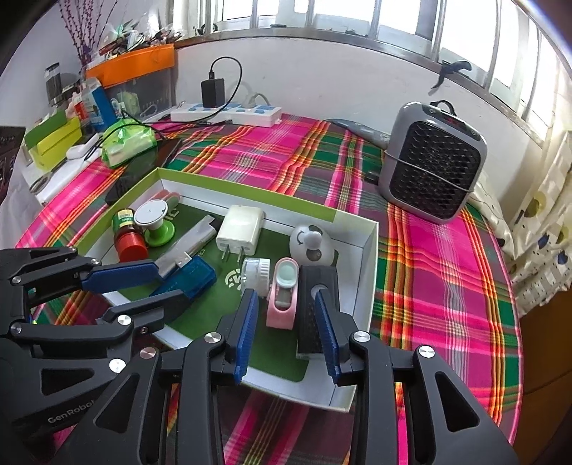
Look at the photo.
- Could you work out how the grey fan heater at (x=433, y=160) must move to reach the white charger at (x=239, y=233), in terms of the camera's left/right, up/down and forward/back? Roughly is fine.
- Left: 0.19 m; down: 0.08 m; back: 0.01 m
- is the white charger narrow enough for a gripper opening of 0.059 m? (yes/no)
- Yes
